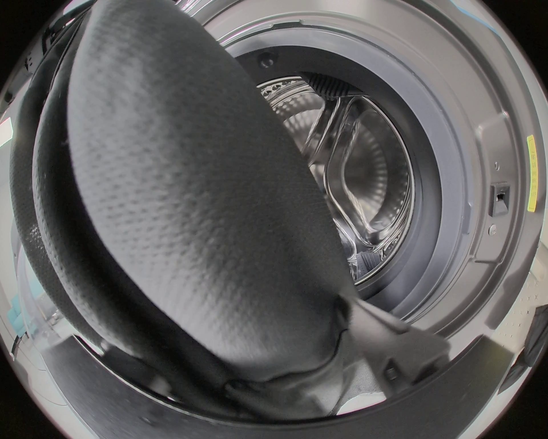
Input: distance camera pixel (x=364, y=241)
Use centimetres. A rough figure will do. Don't use digits.
Output: Thirty-seven centimetres.
Input: Point to the steel drum.
Output: (x=366, y=188)
